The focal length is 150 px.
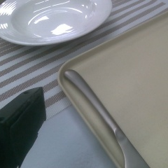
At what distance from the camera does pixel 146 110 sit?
173 millimetres

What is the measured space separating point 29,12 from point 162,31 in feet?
0.843

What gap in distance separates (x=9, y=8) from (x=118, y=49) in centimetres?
22.2

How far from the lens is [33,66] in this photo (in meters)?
0.237

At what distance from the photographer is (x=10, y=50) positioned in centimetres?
26.6

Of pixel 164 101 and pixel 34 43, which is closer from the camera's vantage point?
pixel 164 101

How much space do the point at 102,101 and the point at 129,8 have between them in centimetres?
22.8

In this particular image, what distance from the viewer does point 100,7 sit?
0.888 ft

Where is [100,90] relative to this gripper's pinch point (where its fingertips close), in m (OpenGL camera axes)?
(0.003, -0.001, -0.083)

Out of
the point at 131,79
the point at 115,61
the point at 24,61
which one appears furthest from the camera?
the point at 24,61

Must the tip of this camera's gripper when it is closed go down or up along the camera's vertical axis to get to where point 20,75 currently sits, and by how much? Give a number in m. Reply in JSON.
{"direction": "up", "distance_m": 0.020}

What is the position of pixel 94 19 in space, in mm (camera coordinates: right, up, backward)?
(19, 109, -256)

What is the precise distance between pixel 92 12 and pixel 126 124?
0.213 m

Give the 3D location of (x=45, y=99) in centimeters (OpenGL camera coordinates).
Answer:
(-4.9, -1.9, -19.9)

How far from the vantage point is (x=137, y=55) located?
0.225m

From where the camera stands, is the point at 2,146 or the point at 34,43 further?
the point at 34,43

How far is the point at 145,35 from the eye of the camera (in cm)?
25.0

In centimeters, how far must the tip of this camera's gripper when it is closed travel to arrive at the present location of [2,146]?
7.3

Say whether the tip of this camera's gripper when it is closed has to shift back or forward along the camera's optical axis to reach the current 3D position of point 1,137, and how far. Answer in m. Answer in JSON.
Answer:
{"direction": "back", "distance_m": 0.050}

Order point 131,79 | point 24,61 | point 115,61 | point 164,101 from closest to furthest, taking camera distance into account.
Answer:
point 164,101 < point 131,79 < point 115,61 < point 24,61

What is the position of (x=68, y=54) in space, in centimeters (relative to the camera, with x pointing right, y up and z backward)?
(-2.5, 4.7, -24.6)

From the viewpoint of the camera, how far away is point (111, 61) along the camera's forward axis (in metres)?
0.223

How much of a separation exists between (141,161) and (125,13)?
0.269 meters

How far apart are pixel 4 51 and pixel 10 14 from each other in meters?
0.076

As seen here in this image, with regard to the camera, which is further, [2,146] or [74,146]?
[74,146]

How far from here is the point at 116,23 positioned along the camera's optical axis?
0.927 ft

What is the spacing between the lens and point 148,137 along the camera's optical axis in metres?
0.156
